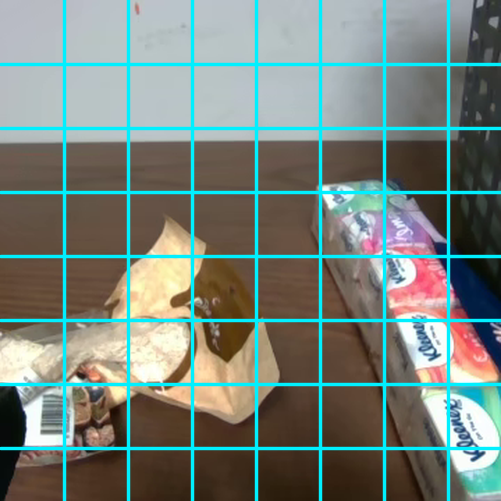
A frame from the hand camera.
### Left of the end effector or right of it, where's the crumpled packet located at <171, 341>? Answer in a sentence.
With respect to the fingers, the crumpled packet located at <171, 341> is located on the left.

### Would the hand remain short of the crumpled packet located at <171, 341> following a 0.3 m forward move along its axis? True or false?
False

